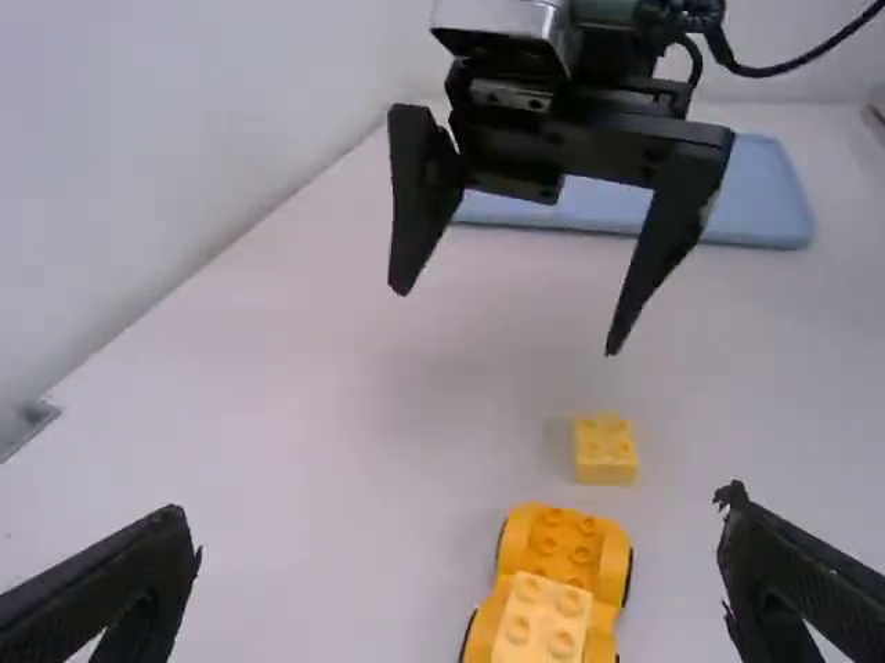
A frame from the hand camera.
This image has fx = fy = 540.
Operator: Would the loose block at (607, 450) be too wide to fit between fingers spread 20 millimetres apart?
[A] No [B] Yes
Robot: [B] Yes
Operator: how far and which way, in camera directions (left/right, up/down, forward/back), is the loose block at (607, 450) from the car at (566, 543)?
[A] 32 millimetres right, 33 millimetres down, 47 millimetres forward [B] 32 millimetres right, 33 millimetres up, 47 millimetres forward [C] 32 millimetres left, 33 millimetres up, 47 millimetres forward [D] 32 millimetres left, 33 millimetres down, 47 millimetres forward
Robot: [B] 32 millimetres right, 33 millimetres up, 47 millimetres forward
